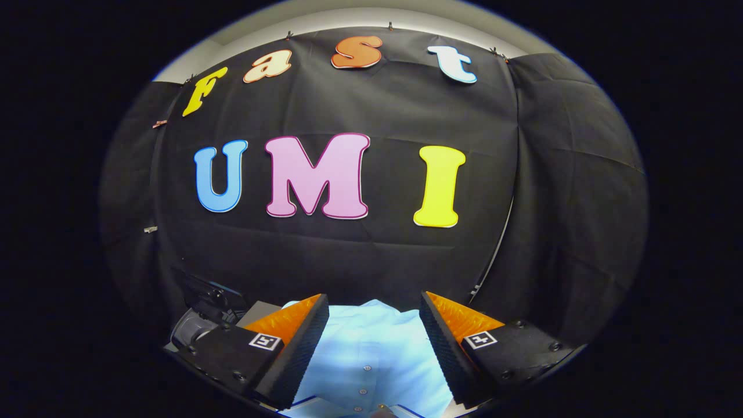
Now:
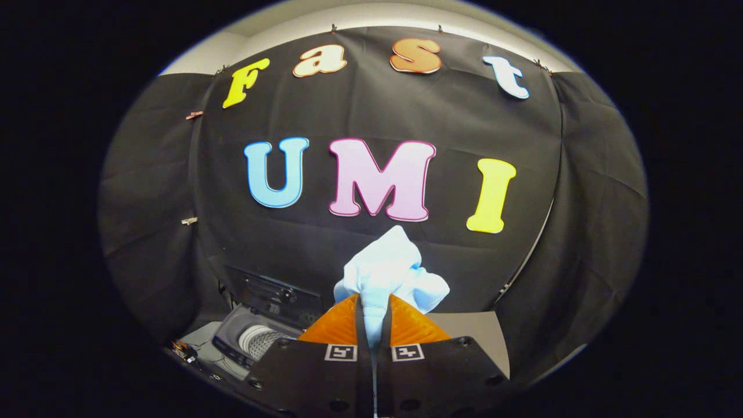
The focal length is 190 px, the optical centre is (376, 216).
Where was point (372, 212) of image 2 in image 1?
[309, 212]
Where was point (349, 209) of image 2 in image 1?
[285, 210]
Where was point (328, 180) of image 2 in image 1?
[265, 180]
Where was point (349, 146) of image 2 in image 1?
[283, 144]
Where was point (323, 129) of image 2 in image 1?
[261, 130]
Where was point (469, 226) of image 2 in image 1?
[417, 221]
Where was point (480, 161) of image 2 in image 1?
[423, 149]
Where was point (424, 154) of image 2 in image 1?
[357, 146]
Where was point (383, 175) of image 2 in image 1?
[317, 171]
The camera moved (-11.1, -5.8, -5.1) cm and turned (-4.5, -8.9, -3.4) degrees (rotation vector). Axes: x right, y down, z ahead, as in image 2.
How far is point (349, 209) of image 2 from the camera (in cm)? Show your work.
Match in image 1: (285, 210)
Lens distortion: too large to triangulate
Estimated depth ≈ 67.3 cm
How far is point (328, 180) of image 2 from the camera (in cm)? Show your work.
Match in image 1: (265, 180)
Lens distortion: too large to triangulate
Estimated depth ≈ 64.9 cm
